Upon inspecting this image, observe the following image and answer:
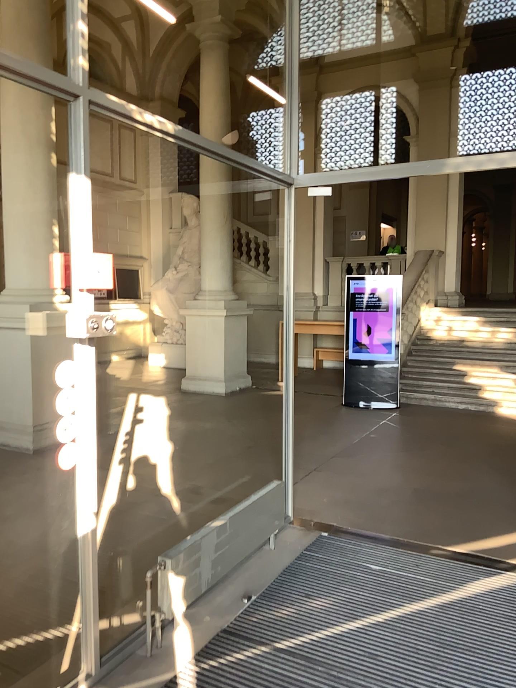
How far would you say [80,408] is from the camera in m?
2.16

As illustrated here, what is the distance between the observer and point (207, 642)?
258 cm

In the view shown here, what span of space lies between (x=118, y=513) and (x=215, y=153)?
97.5 inches

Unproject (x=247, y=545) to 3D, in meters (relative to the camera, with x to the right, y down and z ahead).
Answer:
(-0.05, 1.18, 3.21)

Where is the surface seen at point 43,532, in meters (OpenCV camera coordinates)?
(-1.38, 1.26, 3.69)

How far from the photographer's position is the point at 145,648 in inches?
99.2

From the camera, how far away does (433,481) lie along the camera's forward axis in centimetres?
477

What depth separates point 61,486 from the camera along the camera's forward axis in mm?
4496

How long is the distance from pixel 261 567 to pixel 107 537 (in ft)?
3.35

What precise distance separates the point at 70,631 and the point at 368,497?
2.56 m

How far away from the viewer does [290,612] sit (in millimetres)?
2811

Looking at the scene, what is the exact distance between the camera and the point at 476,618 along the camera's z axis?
277 cm

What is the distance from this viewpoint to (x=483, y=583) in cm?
310

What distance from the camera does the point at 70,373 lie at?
2150 mm

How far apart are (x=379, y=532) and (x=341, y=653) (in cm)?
133

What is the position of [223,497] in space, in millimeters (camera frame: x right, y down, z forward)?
(-263, 1246, 4430)
